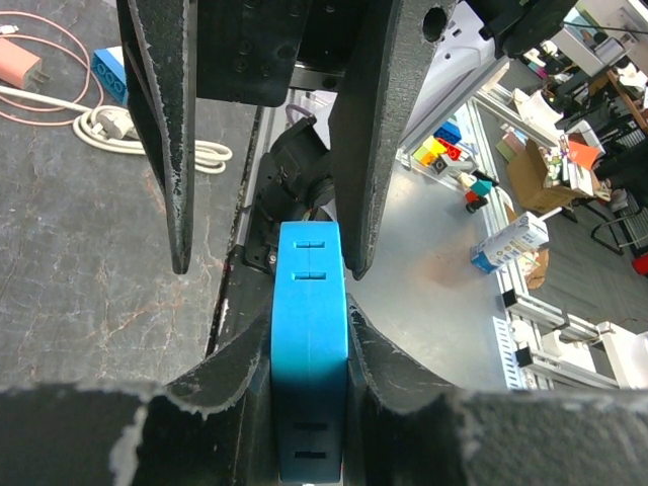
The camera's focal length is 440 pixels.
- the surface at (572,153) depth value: 118.9 inches
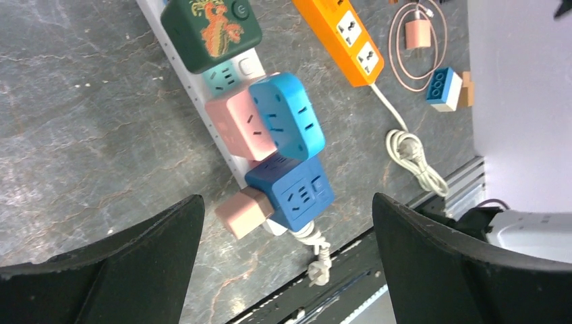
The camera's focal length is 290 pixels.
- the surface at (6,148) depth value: 8.8 inches
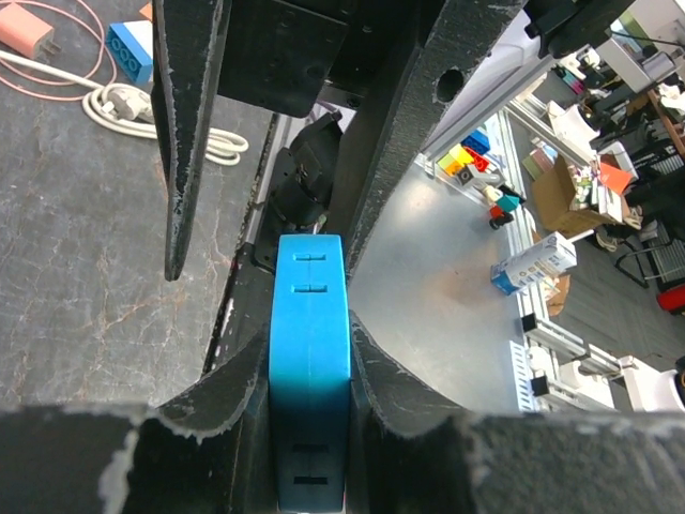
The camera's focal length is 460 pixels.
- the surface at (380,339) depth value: 23.1 inches
